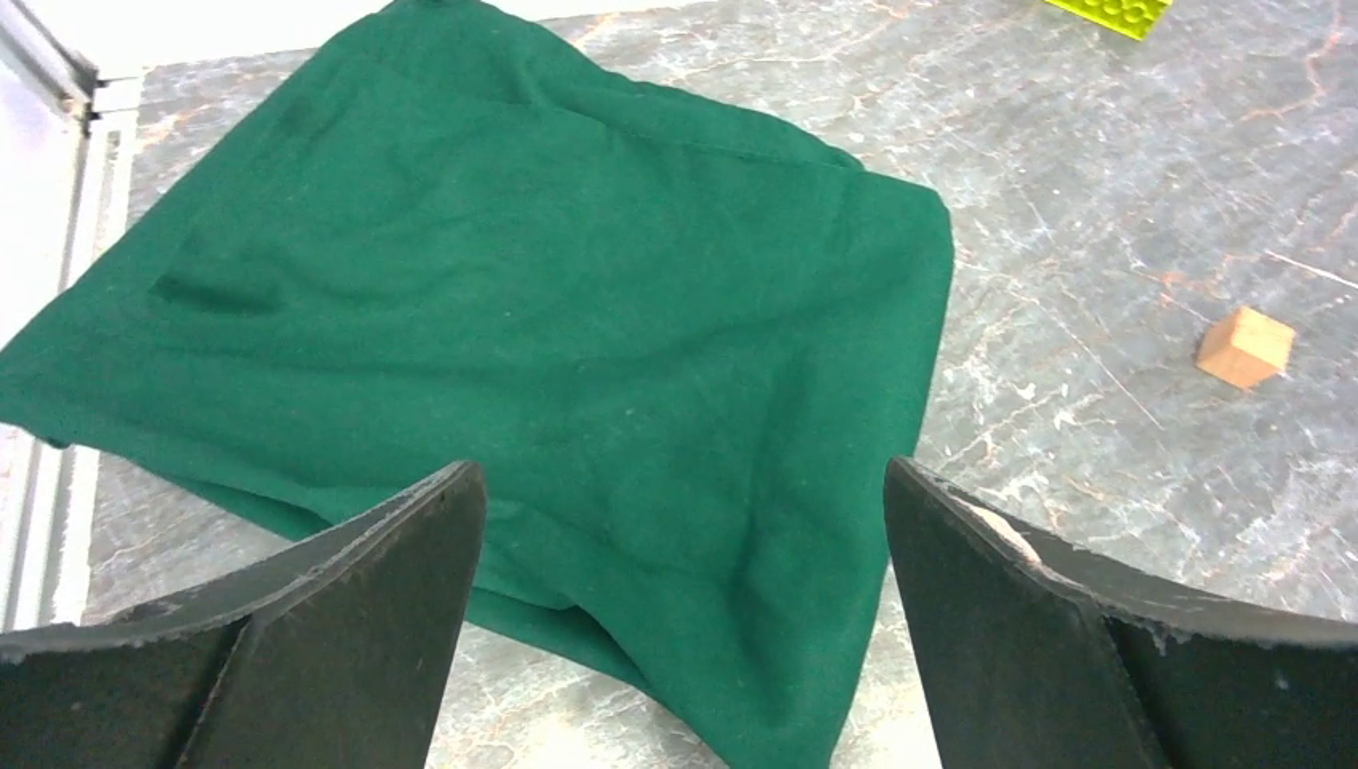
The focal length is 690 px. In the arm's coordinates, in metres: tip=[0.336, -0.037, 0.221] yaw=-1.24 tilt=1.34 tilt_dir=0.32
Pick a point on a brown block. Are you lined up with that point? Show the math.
Brown block: at (1246, 345)
Spot straight below the gripper: (675, 588)
Gap right in the picture ≈ 0.318 m
Gap up in the picture ≈ 0.137 m
Picture right, in the arm's axes = (cos(yaw), sin(yaw)) = (cos(-1.24), sin(-1.24)) = (0.325, -0.946)
Picture up, in the arm's axes = (-sin(yaw), cos(yaw)) = (0.946, 0.325)
Move = gap right * picture right + gap up * picture up = 0.318 * (0.325, -0.946) + 0.137 * (0.946, 0.325) = (0.233, -0.256) m
Goal = tip + move = (0.336, -0.037) + (0.233, -0.256) = (0.569, -0.293) m
Length of the move = sqrt(0.233^2 + (-0.256)^2) = 0.346 m
Lined up (within 0.02 m)? 0.346 >= 0.02, so no
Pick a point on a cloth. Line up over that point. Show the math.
Cloth: at (506, 260)
Spot straight below the gripper: (675, 588)
Gap right in the picture ≈ -0.087 m
Gap up in the picture ≈ 0.167 m
Picture right, in the arm's axes = (cos(yaw), sin(yaw)) = (cos(-1.24), sin(-1.24)) = (0.325, -0.946)
Picture up, in the arm's axes = (-sin(yaw), cos(yaw)) = (0.946, 0.325)
Move = gap right * picture right + gap up * picture up = -0.087 * (0.325, -0.946) + 0.167 * (0.946, 0.325) = (0.130, 0.137) m
Goal = tip + move = (0.336, -0.037) + (0.130, 0.137) = (0.466, 0.100) m
Length of the move = sqrt(0.130^2 + 0.137^2) = 0.189 m
Already lined up (within 0.02 m)? 0.189 >= 0.02, so no
